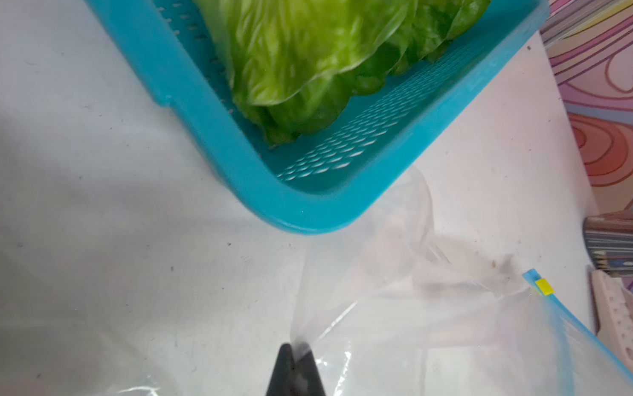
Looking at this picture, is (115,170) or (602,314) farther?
(602,314)

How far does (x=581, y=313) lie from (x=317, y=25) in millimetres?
459

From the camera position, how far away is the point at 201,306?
6.34 inches

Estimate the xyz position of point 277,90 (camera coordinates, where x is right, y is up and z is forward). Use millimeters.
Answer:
(-22, 55, 155)

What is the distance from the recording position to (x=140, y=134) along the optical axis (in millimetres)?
164

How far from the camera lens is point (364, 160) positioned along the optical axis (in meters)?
0.12

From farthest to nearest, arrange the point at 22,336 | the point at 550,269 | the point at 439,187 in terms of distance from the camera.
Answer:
the point at 550,269 > the point at 439,187 > the point at 22,336

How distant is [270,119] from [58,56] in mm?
125

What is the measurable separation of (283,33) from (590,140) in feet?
2.18

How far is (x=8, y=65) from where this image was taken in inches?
5.43

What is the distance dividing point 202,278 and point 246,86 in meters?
0.11

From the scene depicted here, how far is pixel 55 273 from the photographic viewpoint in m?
0.13

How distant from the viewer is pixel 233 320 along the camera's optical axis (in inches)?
6.63

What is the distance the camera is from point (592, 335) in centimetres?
37.5

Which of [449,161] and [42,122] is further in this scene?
[449,161]

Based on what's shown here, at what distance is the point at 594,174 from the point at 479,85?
55.1 centimetres

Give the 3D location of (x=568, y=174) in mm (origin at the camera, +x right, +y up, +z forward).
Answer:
(386, 33, 479)

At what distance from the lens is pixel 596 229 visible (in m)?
0.44

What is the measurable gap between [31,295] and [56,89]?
0.10 metres

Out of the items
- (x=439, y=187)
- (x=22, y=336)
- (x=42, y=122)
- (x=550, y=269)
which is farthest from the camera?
(x=550, y=269)

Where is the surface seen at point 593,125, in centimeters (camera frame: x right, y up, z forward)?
(49.8, 12.3, 56.8)

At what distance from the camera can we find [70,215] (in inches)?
5.41

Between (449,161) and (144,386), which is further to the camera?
(449,161)
